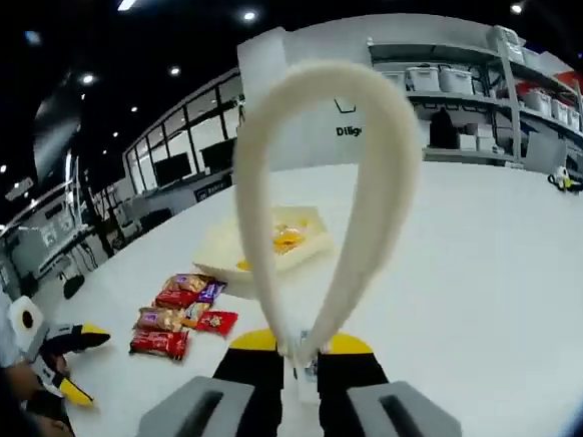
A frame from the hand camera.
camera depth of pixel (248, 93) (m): 2.380
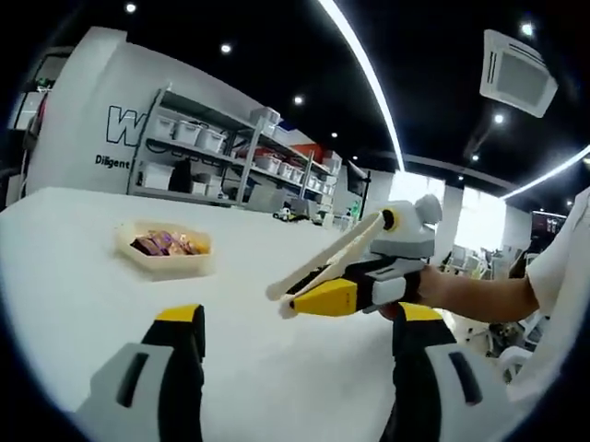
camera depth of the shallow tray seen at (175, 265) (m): 0.248
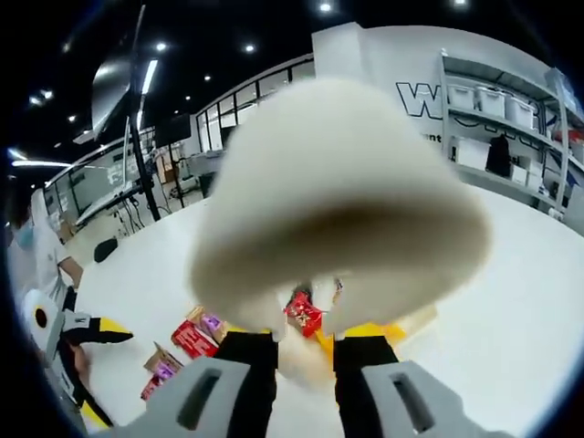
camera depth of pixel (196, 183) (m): 3.563
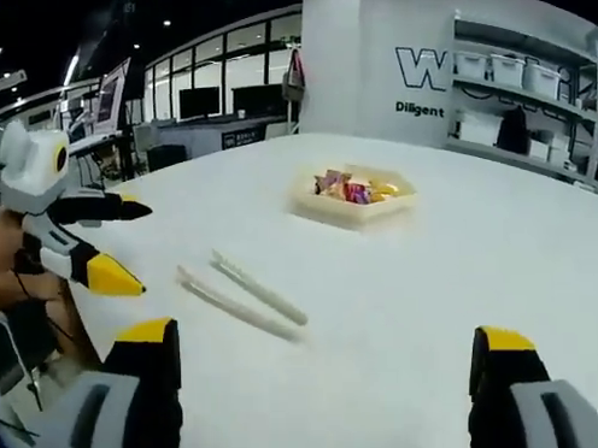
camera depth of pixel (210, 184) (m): 0.515
